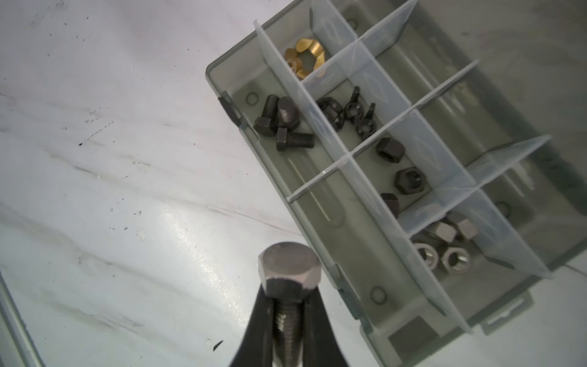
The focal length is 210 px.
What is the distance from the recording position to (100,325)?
236 mm

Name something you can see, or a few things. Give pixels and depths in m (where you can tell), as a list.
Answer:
- organiser box (222,79)
- silver bolt (289,276): 0.066 m

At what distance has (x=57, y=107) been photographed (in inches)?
11.09

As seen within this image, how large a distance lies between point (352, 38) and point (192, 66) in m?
0.197

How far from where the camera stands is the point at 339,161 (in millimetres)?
183

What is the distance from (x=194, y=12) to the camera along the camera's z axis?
0.898ft

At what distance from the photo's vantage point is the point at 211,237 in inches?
9.16

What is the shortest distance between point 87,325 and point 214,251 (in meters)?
0.172

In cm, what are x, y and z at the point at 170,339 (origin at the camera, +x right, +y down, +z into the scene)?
(-12.8, 16.4, 22.4)

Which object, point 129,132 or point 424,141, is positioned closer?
point 424,141

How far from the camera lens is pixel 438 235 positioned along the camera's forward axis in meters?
0.184

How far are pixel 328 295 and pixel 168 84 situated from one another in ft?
0.991

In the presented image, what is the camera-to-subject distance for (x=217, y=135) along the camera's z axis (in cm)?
24.8

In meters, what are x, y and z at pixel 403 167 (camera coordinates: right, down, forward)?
(0.120, -0.011, 0.214)

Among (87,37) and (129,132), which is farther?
(87,37)

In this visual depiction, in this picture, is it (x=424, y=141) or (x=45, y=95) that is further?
(x=45, y=95)

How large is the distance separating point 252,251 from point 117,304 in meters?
0.170

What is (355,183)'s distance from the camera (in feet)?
0.630
